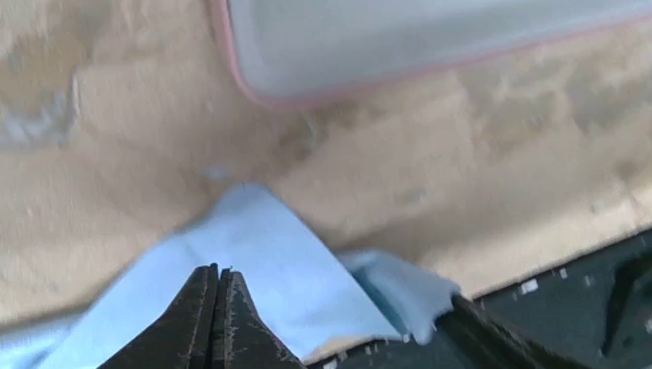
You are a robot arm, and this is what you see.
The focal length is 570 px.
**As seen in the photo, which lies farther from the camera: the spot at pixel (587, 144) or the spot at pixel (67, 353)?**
the spot at pixel (587, 144)

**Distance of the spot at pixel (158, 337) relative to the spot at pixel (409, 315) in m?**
0.108 metres

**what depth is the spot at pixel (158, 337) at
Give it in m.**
0.094 metres

